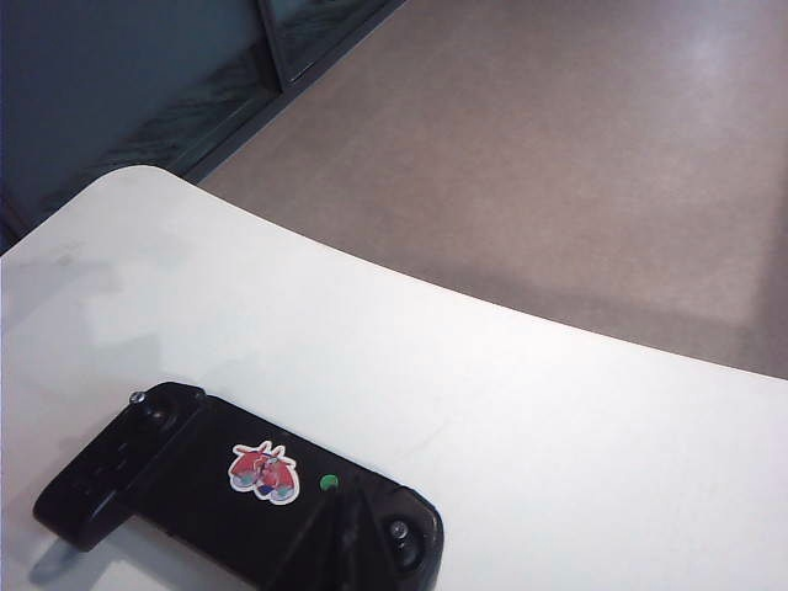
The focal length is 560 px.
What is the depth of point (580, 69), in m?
2.002
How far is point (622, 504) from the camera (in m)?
0.331
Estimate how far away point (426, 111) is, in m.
1.918
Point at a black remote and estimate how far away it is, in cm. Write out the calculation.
Position in the image: (186, 475)
Opposite edges: (74, 459), (442, 529)
Span in the image = √((442 - 74)² + (529 - 459)²) = 375 px
Physical span ≈ 21.9 cm
Depth = focal length × physical span / span in the image = 560 × 21.9 / 375 = 32.7 cm
